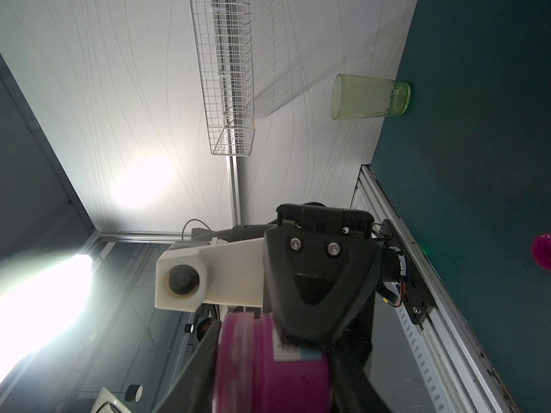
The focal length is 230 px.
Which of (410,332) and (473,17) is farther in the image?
(410,332)

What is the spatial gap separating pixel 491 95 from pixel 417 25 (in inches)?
10.71

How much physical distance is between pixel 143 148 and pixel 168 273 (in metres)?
0.736

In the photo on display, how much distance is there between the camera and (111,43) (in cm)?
56.9

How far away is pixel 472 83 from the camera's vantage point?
33.0 cm

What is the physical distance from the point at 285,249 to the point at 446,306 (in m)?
0.374

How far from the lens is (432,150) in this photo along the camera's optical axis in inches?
16.60

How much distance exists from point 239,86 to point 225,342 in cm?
63.3

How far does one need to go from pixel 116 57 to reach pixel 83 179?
0.465 meters

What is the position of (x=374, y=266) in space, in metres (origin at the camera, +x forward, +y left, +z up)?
(0.113, -0.047, -0.027)

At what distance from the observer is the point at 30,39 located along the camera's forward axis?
0.575m

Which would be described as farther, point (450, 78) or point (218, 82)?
point (218, 82)

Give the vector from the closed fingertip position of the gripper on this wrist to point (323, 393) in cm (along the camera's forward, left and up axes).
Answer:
(-2.7, -1.7, -0.2)

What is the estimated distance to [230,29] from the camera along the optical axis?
0.530 meters

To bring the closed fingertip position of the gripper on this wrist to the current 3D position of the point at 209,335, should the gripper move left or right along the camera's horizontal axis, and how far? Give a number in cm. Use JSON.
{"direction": "left", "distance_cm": 2.2}

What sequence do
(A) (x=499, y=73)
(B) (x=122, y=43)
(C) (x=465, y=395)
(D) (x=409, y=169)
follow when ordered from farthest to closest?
1. (B) (x=122, y=43)
2. (D) (x=409, y=169)
3. (C) (x=465, y=395)
4. (A) (x=499, y=73)

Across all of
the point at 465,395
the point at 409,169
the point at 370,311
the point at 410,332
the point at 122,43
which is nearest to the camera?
the point at 370,311

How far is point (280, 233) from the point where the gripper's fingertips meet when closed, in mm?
47

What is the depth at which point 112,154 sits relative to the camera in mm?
757

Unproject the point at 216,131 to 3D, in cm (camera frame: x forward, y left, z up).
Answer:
(68.4, 17.6, 20.9)

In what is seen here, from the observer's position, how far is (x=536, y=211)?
24.6 cm

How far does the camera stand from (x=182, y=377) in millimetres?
70

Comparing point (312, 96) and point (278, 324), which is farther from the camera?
point (312, 96)

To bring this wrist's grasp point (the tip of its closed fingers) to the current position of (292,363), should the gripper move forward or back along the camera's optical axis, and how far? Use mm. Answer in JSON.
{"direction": "back", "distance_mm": 25}

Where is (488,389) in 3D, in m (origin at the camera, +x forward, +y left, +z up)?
(0.285, -0.248, -0.200)

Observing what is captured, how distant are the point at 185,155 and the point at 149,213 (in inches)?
12.54

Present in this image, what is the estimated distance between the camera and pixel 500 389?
0.281m
